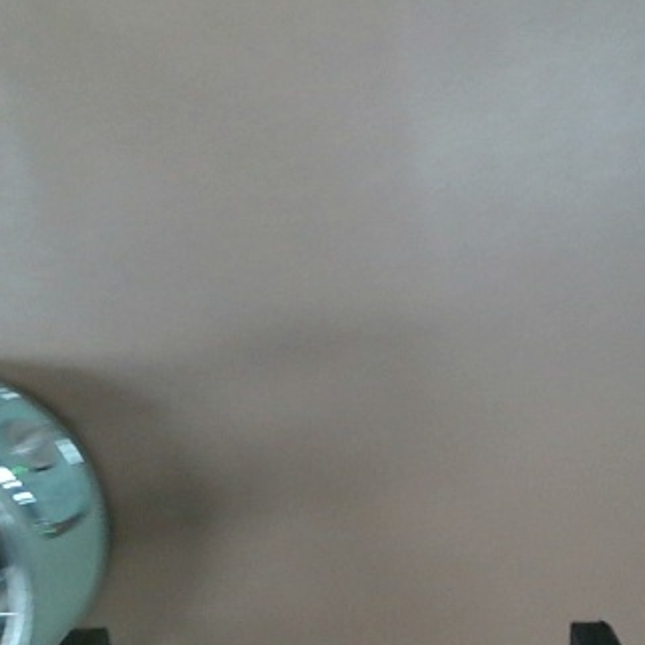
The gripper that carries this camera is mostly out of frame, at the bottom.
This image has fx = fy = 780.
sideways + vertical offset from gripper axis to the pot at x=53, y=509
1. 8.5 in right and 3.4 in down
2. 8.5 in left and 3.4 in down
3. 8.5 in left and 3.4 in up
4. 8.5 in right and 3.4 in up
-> 2
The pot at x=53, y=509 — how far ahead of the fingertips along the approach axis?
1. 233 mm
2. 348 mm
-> 2
